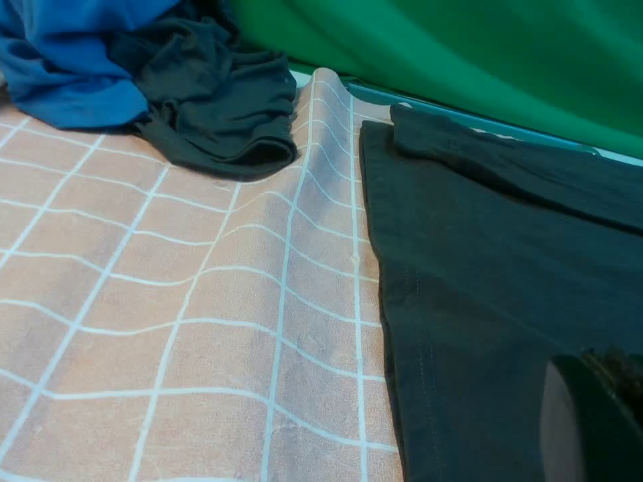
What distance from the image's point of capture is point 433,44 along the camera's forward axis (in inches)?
23.33

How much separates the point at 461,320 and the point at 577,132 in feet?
1.244

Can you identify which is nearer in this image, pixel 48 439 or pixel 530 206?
pixel 48 439

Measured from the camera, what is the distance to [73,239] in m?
0.331

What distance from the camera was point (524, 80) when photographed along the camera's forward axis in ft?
2.006

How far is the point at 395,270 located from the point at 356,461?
143 millimetres

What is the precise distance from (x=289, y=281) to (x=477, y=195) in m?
0.214

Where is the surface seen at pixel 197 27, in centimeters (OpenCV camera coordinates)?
(-9.3, -16.2, 47.2)

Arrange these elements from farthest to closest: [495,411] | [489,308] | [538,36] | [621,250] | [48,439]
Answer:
[538,36]
[621,250]
[489,308]
[495,411]
[48,439]

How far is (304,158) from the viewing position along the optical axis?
1.414ft

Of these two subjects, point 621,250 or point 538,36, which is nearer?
point 621,250

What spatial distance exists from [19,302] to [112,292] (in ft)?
0.131

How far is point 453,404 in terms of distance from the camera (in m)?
0.297

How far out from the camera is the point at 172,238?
352 mm

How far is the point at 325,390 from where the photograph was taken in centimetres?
28.5

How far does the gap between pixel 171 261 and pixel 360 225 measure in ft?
0.444

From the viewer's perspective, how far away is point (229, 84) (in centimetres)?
51.1

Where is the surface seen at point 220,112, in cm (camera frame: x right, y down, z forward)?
(-7.8, -9.9, 47.6)

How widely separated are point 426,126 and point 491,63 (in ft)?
0.386

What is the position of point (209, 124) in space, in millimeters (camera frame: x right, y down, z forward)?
(-81, -85, 452)

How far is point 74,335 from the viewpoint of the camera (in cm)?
28.0

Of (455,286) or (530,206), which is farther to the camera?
(530,206)

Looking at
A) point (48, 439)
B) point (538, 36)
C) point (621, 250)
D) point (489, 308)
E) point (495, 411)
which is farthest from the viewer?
point (538, 36)
